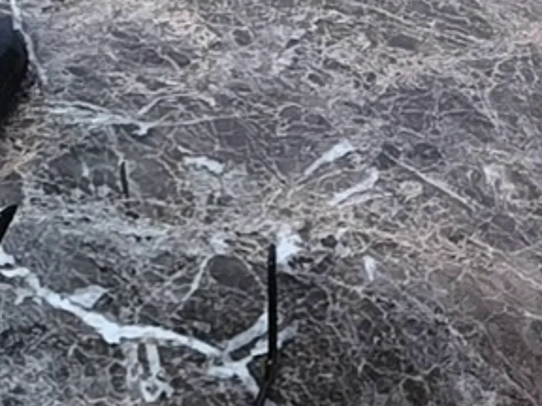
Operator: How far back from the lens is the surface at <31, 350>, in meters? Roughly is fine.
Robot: roughly 0.22 m
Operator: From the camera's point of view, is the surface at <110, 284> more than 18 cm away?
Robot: yes
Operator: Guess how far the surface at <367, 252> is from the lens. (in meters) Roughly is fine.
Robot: roughly 0.23 m
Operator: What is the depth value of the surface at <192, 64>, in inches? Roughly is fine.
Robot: roughly 11 in
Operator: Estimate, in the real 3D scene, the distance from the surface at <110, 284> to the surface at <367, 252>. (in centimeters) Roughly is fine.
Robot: roughly 9 cm
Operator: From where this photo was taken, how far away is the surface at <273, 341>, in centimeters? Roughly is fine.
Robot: roughly 21 cm
